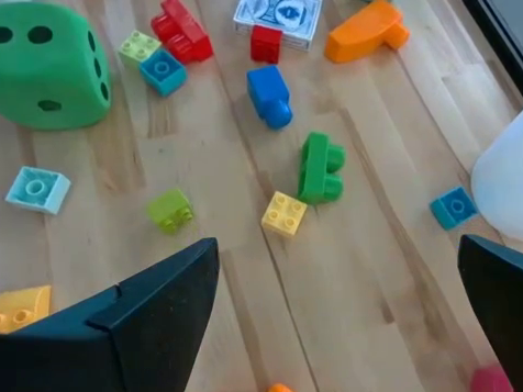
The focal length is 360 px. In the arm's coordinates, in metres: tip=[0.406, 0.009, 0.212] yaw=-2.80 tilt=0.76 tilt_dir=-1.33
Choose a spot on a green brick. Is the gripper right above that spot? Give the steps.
Green brick: at (323, 155)
Spot straight below the gripper: (302, 315)
Gap right in the picture ≈ 0.015 m
Gap up in the picture ≈ 0.141 m
Picture right, in the arm's axes = (cos(yaw), sin(yaw)) = (cos(-2.80), sin(-2.80)) = (-0.942, -0.335)
Picture up, in the arm's axes = (-sin(yaw), cos(yaw)) = (0.335, -0.942)
Move = gap right · picture right + gap up · picture up = 0.015 · (-0.942, -0.335) + 0.141 · (0.335, -0.942) = (0.033, -0.138) m
Goal = tip + move = (0.406, 0.009) + (0.033, -0.138) = (0.439, -0.129) m
Distance to move = √(0.033² + (-0.138)²) = 0.142 m
Lined up (within 0.02 m)? 0.142 ≥ 0.02, so no
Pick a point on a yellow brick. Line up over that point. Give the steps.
Yellow brick: at (285, 213)
Spot straight below the gripper: (302, 315)
Gap right in the picture ≈ -0.019 m
Gap up in the picture ≈ 0.085 m
Picture right, in the arm's axes = (cos(yaw), sin(yaw)) = (cos(-2.80), sin(-2.80)) = (-0.942, -0.335)
Picture up, in the arm's axes = (-sin(yaw), cos(yaw)) = (0.335, -0.942)
Move = gap right · picture right + gap up · picture up = -0.019 · (-0.942, -0.335) + 0.085 · (0.335, -0.942) = (0.046, -0.074) m
Goal = tip + move = (0.406, 0.009) + (0.046, -0.074) = (0.452, -0.065) m
Distance to move = √(0.046² + (-0.074)²) = 0.087 m
Lined up before moving (within 0.02 m)? 0.087 ≥ 0.02, so no
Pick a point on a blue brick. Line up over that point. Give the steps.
Blue brick: at (37, 191)
Spot straight below the gripper: (302, 315)
Gap right in the picture ≈ -0.228 m
Gap up in the picture ≈ 0.095 m
Picture right, in the arm's axes = (cos(yaw), sin(yaw)) = (cos(-2.80), sin(-2.80)) = (-0.942, -0.335)
Picture up, in the arm's axes = (-sin(yaw), cos(yaw)) = (0.335, -0.942)
Move = gap right · picture right + gap up · picture up = -0.228 · (-0.942, -0.335) + 0.095 · (0.335, -0.942) = (0.247, -0.013) m
Goal = tip + move = (0.406, 0.009) + (0.247, -0.013) = (0.653, -0.004) m
Distance to move = √(0.247² + (-0.013)²) = 0.247 m
Lined up before moving (within 0.02 m)? 0.247 ≥ 0.02, so no
